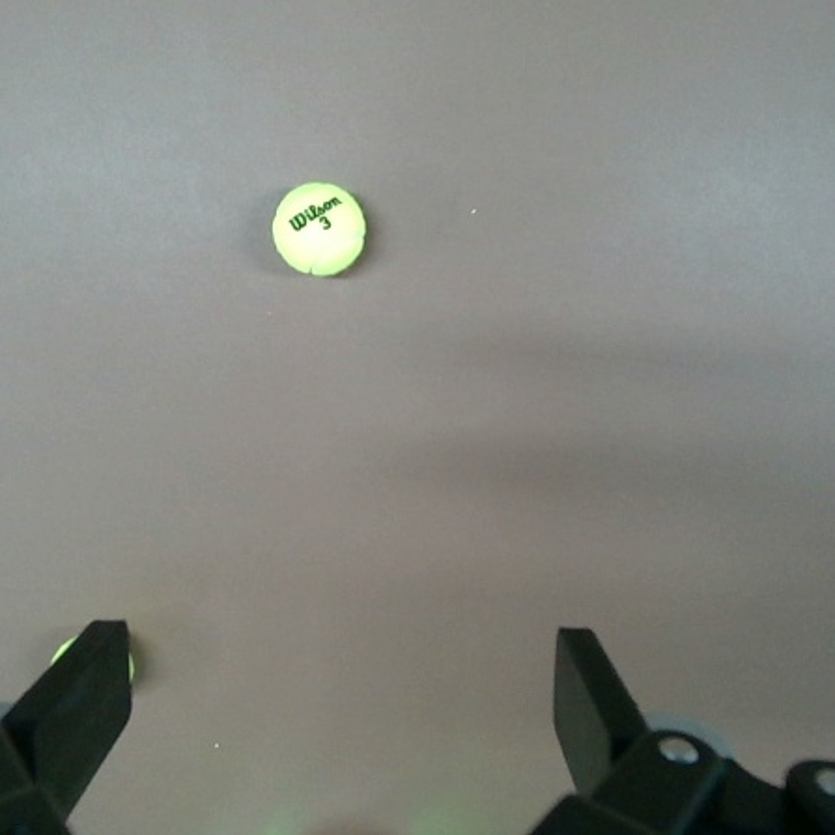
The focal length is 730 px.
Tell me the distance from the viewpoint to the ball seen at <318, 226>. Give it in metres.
0.518

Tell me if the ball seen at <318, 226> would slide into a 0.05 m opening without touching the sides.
No.

